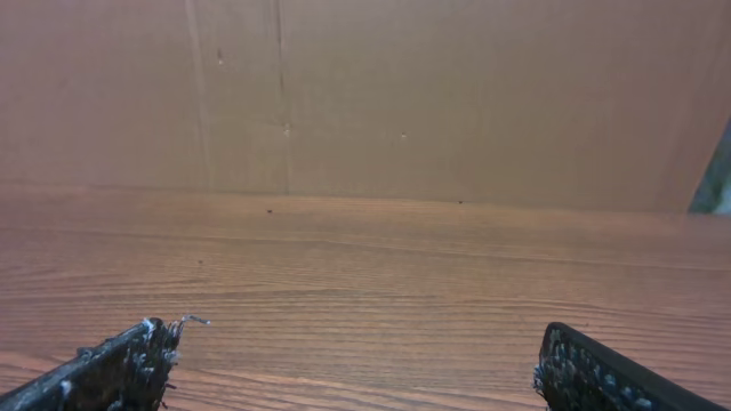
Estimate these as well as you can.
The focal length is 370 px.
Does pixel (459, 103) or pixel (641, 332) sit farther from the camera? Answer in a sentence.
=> As for pixel (459, 103) and pixel (641, 332), the farther away is pixel (459, 103).
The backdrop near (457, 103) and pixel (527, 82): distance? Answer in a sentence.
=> The distance from the backdrop near (457, 103) to pixel (527, 82) is 4.1 in.
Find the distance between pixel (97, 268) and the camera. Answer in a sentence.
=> Seen from the camera, pixel (97, 268) lies at a depth of 17.6 in.
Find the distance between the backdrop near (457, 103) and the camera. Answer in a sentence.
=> The picture puts the backdrop near (457, 103) at a depth of 22.5 in.
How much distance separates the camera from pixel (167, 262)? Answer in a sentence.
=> The camera sees pixel (167, 262) at a depth of 18.1 in.
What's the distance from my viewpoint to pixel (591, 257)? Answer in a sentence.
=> The camera is separated from pixel (591, 257) by 18.8 in.
